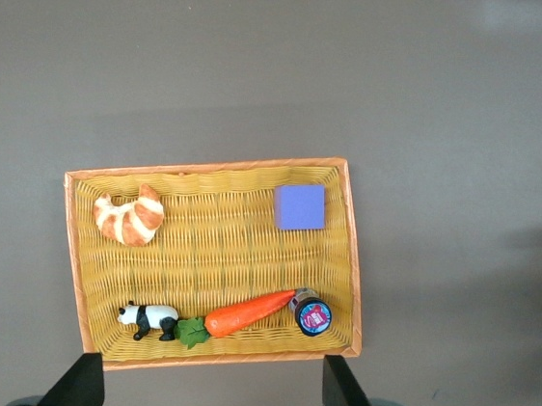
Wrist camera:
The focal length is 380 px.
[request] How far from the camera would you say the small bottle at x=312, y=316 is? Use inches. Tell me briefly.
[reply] Along the camera's viewing axis, the small bottle at x=312, y=316 is 19.7 inches out.
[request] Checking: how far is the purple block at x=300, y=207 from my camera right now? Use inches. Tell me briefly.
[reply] From the lens, the purple block at x=300, y=207 is about 20.3 inches away.
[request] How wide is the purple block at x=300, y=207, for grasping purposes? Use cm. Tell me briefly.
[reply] The span of the purple block at x=300, y=207 from edge to edge is 6.9 centimeters.
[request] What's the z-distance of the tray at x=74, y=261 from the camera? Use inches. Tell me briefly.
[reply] The tray at x=74, y=261 is at a depth of 20.2 inches.
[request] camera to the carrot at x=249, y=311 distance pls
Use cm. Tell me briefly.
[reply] The carrot at x=249, y=311 has a depth from the camera of 55.8 centimeters.
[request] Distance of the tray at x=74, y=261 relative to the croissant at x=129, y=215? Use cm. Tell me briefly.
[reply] The tray at x=74, y=261 lies at a distance from the croissant at x=129, y=215 of about 9.8 centimeters.
